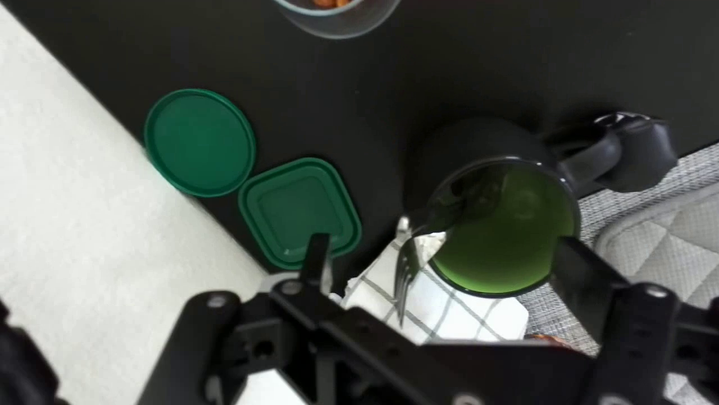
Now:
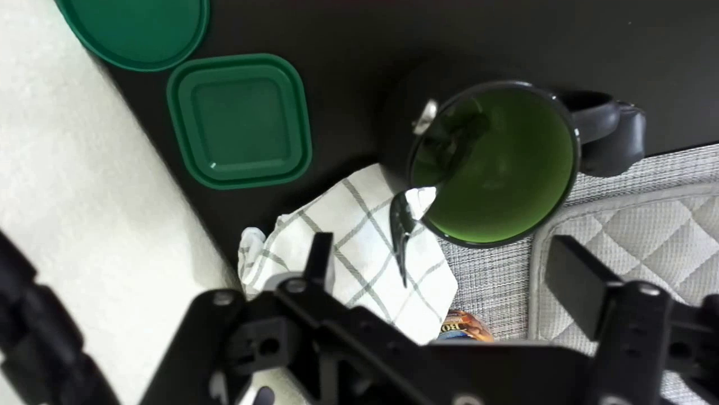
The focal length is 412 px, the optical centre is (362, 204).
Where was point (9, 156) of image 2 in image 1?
[143, 299]
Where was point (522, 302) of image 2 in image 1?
hidden
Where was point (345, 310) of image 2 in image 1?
on the gripper
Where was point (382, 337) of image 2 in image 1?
on the gripper
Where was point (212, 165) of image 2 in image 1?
[286, 252]
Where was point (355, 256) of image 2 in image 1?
[416, 308]
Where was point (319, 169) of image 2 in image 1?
[371, 236]
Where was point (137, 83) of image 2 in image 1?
[218, 203]
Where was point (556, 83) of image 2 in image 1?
[572, 106]
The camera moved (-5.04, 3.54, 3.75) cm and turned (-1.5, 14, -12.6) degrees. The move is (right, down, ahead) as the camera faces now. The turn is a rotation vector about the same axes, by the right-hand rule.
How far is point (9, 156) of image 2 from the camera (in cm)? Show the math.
Match in image 1: (143, 299)
Lens distortion: small
Without the rotation = (143, 299) rotated by (1.5, -14, 12.6) degrees = (-25, 233)
Parallax in y = 233 - 156 = 77 px
Pixels from centre = 233 - 204 = 29 px
Depth = (focal length × move down - pixels from centre × move ahead) / parallax = (412 × 3.54 - 29 × 3.75) / 77 = (1458.48 - 108.75) / 77 = 1349.73 / 77 = 17.5 cm
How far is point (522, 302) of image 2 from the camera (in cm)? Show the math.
Match in image 1: hidden, so can't triangulate
Estimated depth ≈ 36.9 cm
